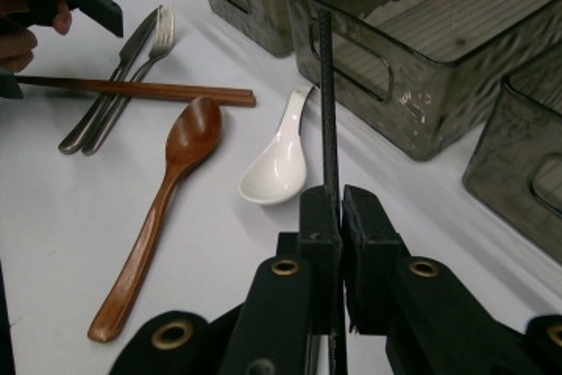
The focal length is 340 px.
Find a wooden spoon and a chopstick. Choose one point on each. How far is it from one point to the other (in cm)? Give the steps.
Wooden spoon: pixel (194, 136), depth ≈ 25.0 cm
Chopstick: pixel (228, 97), depth ≈ 28.6 cm
Offset across the image ≈ 4.2 cm
Depth offset = 28.6 - 25.0 = 3.6 cm
Total distance = √(offset across the image² + depth offset²) = √(4.2² + 3.6²) = 5.5 cm
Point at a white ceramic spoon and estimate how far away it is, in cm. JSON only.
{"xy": [275, 175], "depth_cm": 22.3}
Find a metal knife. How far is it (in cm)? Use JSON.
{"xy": [74, 139], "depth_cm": 28.4}
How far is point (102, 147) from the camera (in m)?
0.283
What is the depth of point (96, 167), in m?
0.269
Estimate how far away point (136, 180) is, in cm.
25.4
